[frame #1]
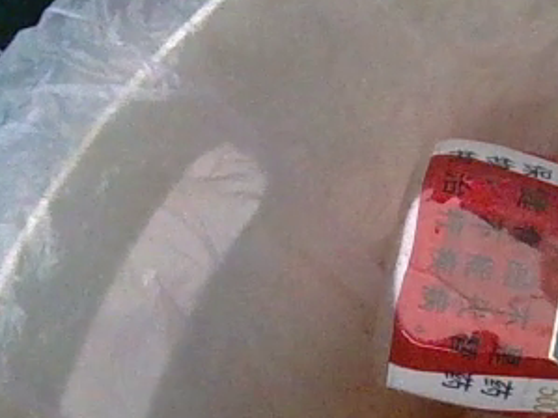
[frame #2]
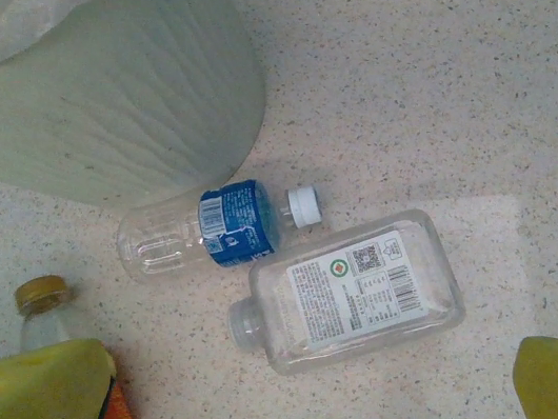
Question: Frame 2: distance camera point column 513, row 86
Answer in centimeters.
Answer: about 33.5 centimeters

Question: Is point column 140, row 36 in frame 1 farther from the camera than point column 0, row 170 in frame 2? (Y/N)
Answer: N

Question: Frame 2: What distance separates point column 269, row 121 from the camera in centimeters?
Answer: about 38.9 centimeters

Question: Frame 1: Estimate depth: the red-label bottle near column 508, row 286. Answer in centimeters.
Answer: about 16.2 centimeters

